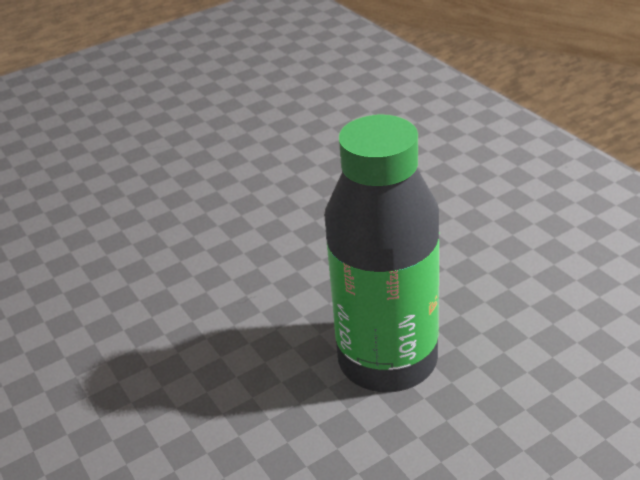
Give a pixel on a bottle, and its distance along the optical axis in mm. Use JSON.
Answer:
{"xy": [383, 257], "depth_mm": 338}

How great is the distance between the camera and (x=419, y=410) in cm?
37.8

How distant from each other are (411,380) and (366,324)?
0.134 feet

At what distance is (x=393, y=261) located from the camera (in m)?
0.34

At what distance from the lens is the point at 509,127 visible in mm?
548

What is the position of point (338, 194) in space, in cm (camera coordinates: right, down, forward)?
(0.7, -1.8, 34.2)

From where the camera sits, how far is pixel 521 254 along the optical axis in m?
0.45

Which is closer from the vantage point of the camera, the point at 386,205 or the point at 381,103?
the point at 386,205

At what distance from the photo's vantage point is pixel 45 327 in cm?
43.8

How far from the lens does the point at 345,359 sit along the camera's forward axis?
1.275 ft

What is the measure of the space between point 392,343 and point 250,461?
0.08 metres

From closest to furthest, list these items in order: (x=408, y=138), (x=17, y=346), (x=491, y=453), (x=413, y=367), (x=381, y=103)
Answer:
(x=408, y=138) < (x=491, y=453) < (x=413, y=367) < (x=17, y=346) < (x=381, y=103)

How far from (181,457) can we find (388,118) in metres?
0.17

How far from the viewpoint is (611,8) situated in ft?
7.80

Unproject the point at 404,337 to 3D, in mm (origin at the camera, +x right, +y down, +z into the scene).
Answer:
(36, 41, 367)

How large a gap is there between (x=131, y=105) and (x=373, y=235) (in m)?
0.33

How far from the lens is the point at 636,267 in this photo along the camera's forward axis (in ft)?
1.44

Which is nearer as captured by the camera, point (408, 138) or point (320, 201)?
point (408, 138)
